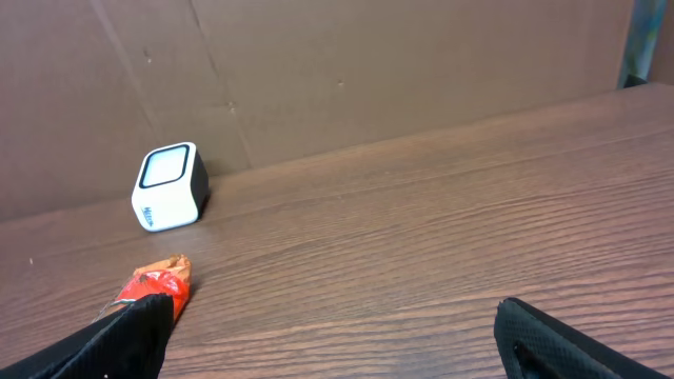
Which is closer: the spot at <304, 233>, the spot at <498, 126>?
The spot at <304, 233>.
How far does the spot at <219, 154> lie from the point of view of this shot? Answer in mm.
638mm.
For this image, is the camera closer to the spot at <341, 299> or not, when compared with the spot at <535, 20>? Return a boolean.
True
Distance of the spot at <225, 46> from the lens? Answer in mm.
549mm.
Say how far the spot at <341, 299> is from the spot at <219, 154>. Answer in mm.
421mm.
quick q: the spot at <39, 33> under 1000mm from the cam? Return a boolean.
True
